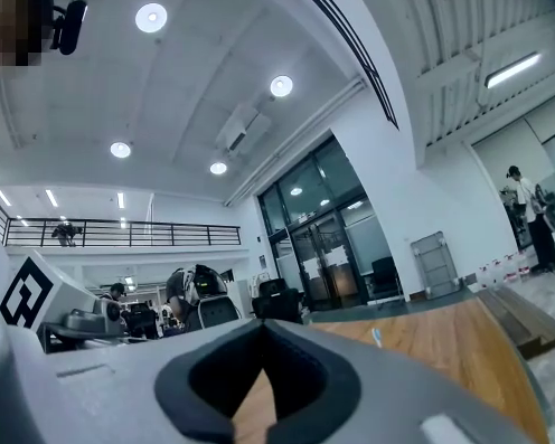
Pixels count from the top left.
From the viewpoint of this photo, the spot at pixel 257,92 is 4.18 metres away.
The estimated depth of the spot at pixel 152,219 from the camera is 4.63 metres.
By my estimate, the spot at pixel 190,169 is 6.01 metres from the camera.
In camera coordinates, the spot at pixel 377,98 has a depth of 3.36 metres.
The camera sees the spot at pixel 131,217 at a depth of 6.42 metres.
In this image, the depth of the spot at pixel 122,253 is roughly 3.44 metres.
From the lens, the spot at pixel 309,245 is about 4.89 metres away.
